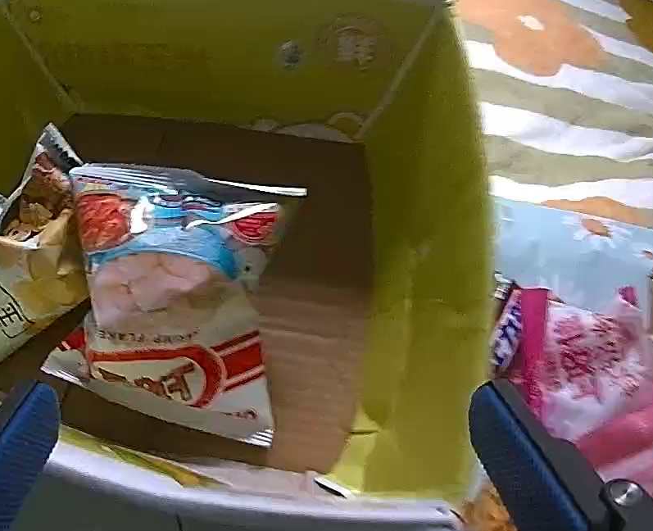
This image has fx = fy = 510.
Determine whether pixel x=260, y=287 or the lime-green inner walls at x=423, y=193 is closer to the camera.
lime-green inner walls at x=423, y=193
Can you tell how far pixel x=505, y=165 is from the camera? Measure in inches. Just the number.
24.0
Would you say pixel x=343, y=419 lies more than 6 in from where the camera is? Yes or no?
Yes.
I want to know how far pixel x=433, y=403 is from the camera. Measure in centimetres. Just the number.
18.5
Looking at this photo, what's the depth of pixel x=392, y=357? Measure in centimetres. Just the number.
24.5
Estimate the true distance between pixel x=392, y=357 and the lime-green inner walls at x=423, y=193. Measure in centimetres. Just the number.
8.2
